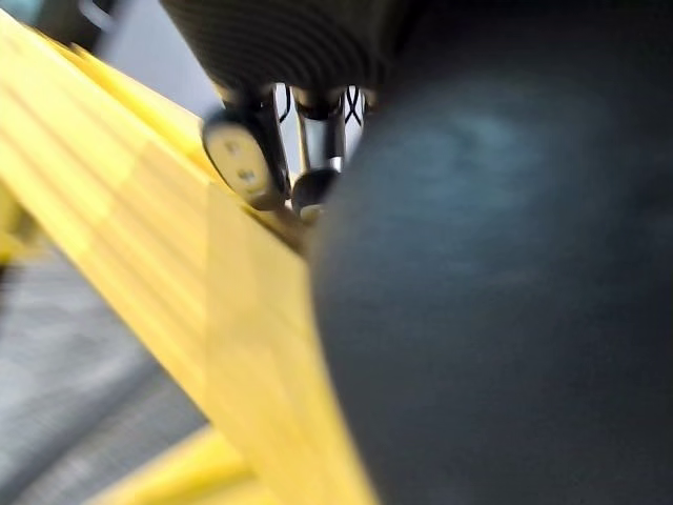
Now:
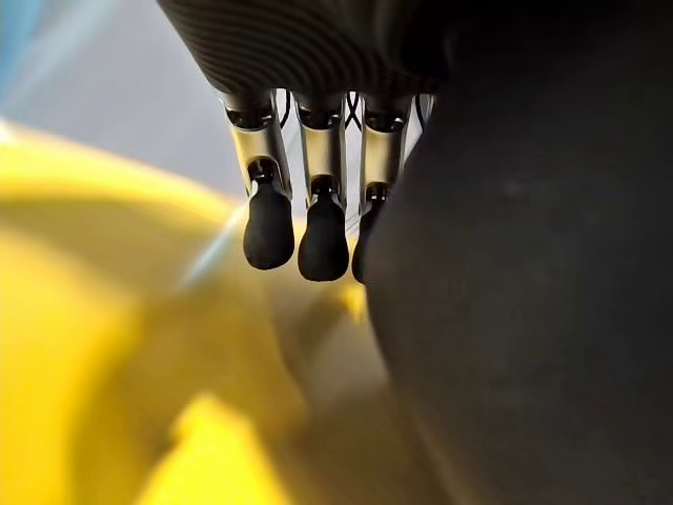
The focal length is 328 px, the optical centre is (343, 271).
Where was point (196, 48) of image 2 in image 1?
on the gripper
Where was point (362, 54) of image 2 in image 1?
on the gripper
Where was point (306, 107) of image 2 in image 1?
on the gripper
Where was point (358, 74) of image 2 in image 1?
on the gripper
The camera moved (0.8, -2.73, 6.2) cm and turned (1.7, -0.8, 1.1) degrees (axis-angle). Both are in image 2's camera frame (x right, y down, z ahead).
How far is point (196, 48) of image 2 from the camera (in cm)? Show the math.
Match in image 1: it moves with the camera, so can't triangulate
Estimated depth ≈ 7.5 cm
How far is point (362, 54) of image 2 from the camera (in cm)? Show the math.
Match in image 1: it moves with the camera, so can't triangulate
Estimated depth ≈ 6.9 cm
